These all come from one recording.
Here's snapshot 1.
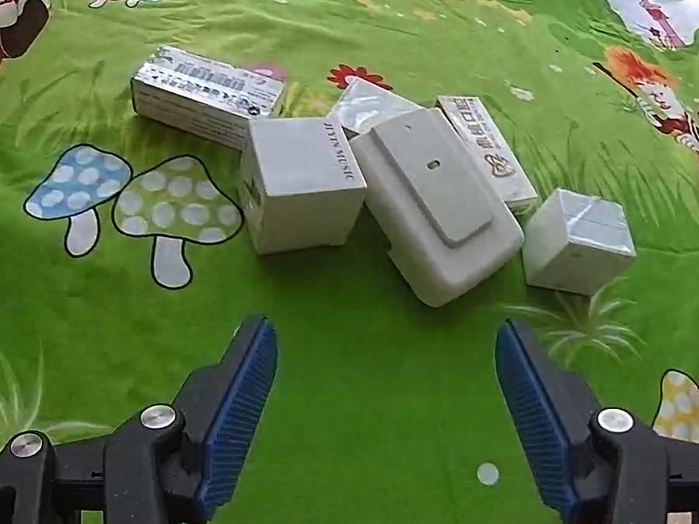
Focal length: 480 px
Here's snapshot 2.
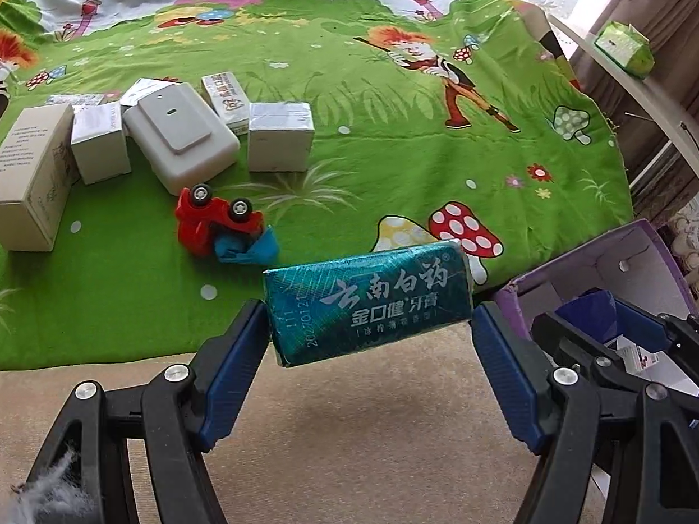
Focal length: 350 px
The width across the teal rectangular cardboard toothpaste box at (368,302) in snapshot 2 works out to 2.9 cm.
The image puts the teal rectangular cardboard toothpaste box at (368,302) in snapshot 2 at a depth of 10.3 cm.
